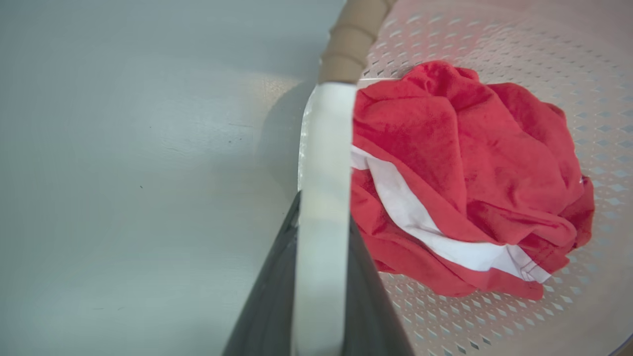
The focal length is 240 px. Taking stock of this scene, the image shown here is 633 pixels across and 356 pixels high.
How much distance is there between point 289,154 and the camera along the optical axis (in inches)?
8.55

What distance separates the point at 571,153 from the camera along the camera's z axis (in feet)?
0.52

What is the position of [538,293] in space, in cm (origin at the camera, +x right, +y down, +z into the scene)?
(18.8, 9.0, 19.6)

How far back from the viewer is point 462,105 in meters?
0.16

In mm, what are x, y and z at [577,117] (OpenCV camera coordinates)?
(223, -61, 194)

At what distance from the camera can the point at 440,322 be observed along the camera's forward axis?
195 mm

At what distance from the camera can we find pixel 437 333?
18.8 centimetres

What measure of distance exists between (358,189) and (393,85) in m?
0.07

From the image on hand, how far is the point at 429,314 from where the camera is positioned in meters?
0.20

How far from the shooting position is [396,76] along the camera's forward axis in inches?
6.97

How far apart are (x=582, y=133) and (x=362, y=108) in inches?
7.76

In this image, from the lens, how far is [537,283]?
0.19 metres

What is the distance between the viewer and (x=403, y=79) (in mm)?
167

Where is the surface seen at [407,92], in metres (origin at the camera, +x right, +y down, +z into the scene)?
(0.060, -0.064, 0.160)
